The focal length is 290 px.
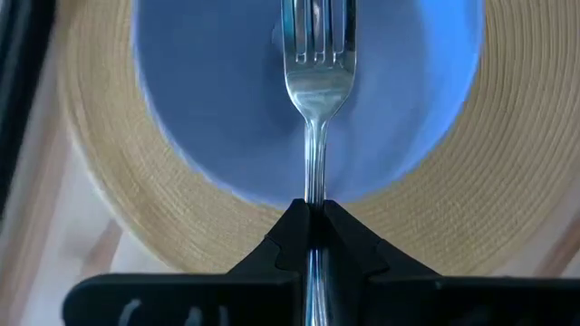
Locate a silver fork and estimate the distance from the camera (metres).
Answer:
(317, 82), 0.109 metres

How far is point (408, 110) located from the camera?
160mm

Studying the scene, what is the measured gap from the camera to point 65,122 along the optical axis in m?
0.233

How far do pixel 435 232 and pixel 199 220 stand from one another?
18.4 cm

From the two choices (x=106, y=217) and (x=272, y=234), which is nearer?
(x=272, y=234)

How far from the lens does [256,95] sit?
0.610 ft

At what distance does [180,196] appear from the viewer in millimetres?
233

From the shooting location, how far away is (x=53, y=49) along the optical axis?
8.79 inches

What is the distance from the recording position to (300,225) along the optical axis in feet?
0.270

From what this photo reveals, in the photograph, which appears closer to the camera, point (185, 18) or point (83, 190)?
point (185, 18)

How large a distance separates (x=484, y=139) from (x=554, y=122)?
0.158 feet

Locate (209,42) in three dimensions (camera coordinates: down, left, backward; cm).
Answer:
(-7.0, 4.7, -16.5)

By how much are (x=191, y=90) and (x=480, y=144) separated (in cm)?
20.1

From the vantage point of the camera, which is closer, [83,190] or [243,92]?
[243,92]

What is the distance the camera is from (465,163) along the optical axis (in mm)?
215

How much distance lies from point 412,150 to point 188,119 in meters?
0.116

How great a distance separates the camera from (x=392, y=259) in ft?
0.212

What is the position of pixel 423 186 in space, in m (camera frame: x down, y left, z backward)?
(0.016, -0.098, -0.219)
